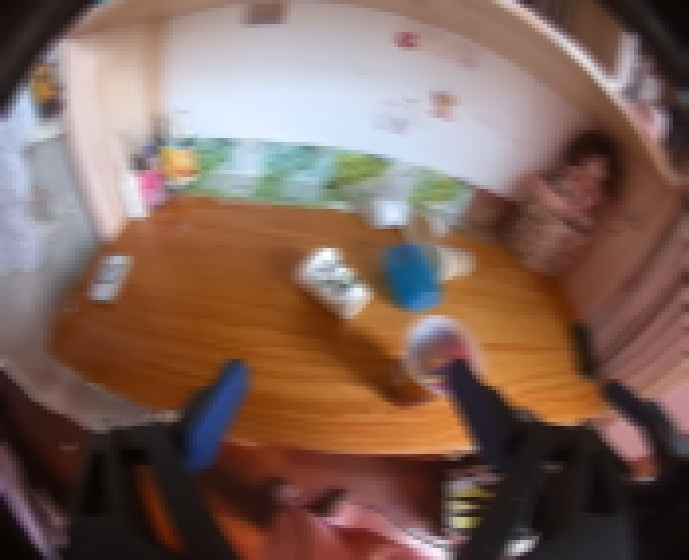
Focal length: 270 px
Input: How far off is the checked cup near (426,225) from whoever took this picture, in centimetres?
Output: 48.1
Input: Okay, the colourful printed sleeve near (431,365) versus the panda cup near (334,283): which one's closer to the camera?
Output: colourful printed sleeve
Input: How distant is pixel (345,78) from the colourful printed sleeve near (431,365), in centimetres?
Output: 52.8
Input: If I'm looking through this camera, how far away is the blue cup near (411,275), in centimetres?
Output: 38.6
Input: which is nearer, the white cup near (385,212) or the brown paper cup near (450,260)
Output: brown paper cup
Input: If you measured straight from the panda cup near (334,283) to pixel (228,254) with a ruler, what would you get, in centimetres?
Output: 20.0
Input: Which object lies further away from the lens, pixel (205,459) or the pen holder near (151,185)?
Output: pen holder near (151,185)
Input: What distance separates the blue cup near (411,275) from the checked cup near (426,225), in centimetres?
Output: 15.1
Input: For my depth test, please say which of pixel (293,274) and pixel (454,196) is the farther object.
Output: pixel (454,196)
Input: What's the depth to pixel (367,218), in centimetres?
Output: 53.2
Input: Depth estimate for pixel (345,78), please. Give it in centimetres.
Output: 40.4
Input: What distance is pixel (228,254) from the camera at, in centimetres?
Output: 41.2
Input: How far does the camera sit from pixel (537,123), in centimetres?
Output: 40.2
